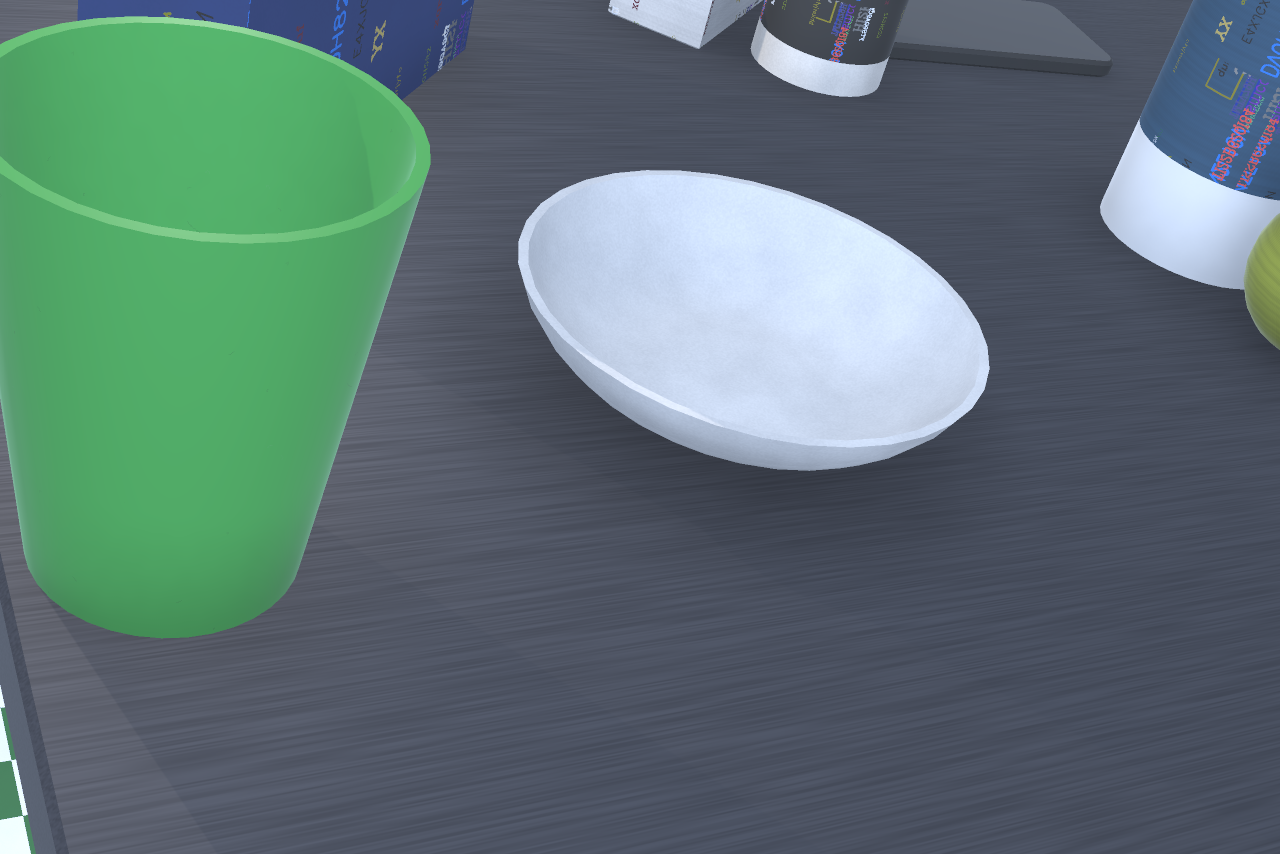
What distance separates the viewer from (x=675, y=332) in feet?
1.692

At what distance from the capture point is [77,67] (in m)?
0.352

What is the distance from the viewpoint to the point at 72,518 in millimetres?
348

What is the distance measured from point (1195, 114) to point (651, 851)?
1.288 ft

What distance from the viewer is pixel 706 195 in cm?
54.1

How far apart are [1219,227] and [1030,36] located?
0.203 meters

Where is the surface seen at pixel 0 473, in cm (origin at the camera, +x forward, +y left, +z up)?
(40.1, 15.5, -1.1)

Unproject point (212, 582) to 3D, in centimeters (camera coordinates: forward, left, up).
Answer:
(36.2, 9.4, -3.4)

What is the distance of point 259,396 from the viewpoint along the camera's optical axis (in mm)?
327

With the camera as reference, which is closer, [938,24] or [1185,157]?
[1185,157]

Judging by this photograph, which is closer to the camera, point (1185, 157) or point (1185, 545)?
point (1185, 545)

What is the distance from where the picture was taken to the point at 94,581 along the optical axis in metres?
0.359

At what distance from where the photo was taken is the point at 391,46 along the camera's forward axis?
57.4 cm

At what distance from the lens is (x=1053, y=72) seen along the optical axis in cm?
78.5

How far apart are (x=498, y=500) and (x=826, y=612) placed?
0.091 m

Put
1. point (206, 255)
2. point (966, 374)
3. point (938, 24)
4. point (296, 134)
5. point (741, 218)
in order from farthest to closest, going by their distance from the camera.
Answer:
1. point (938, 24)
2. point (741, 218)
3. point (966, 374)
4. point (296, 134)
5. point (206, 255)

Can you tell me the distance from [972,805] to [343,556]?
0.163 m
